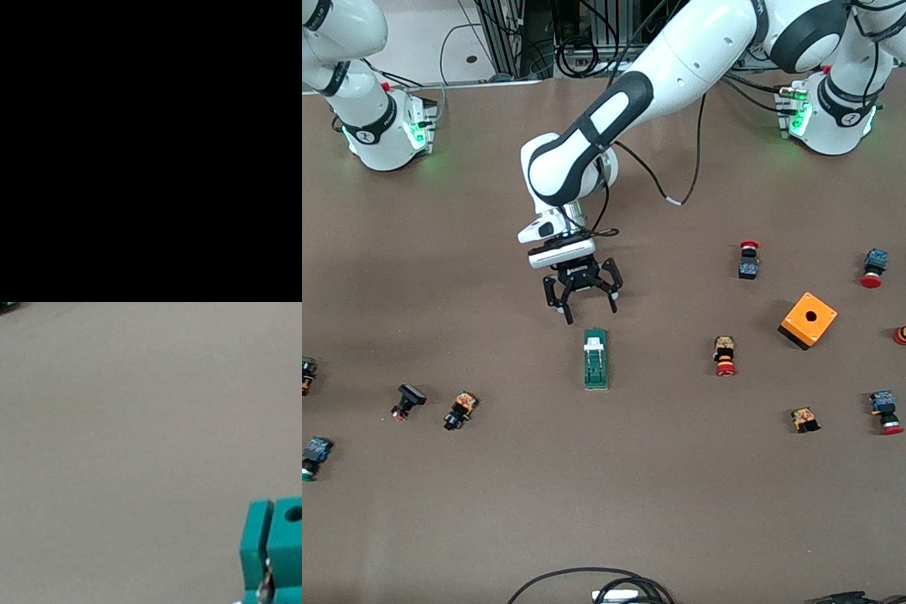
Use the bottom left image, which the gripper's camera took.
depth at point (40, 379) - 54.3 cm.
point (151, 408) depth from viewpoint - 43.1 cm.
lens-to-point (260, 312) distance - 48.9 cm.
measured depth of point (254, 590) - 22.1 cm.
